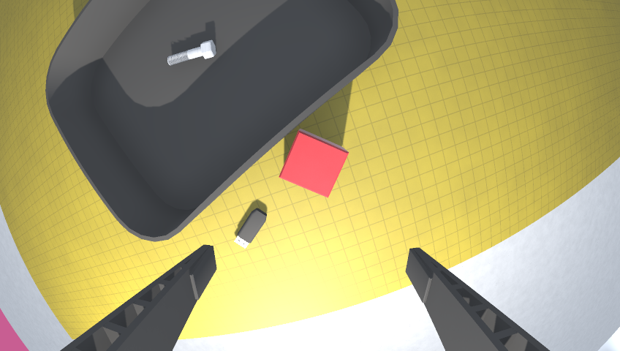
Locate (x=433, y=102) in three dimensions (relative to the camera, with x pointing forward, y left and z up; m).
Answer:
(0.242, -0.126, 0.074)

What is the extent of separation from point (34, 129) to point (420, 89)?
1.736ft

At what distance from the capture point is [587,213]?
3.542 feet

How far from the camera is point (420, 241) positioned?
0.274 metres

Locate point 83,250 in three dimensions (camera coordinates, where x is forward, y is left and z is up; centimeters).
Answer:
(28.0, 33.6, -11.1)

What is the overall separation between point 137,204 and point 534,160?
0.462 meters

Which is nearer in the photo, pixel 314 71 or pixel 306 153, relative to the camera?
pixel 306 153

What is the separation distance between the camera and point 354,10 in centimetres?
22.0

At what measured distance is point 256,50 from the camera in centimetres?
22.9

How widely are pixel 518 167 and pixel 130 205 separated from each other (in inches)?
17.09

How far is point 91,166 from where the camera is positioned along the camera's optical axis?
0.189 m

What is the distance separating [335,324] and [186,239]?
1156 millimetres

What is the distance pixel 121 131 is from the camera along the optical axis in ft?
0.797

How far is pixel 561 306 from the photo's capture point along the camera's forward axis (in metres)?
1.252

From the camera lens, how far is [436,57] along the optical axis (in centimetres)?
23.2

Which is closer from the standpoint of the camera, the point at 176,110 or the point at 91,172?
the point at 91,172
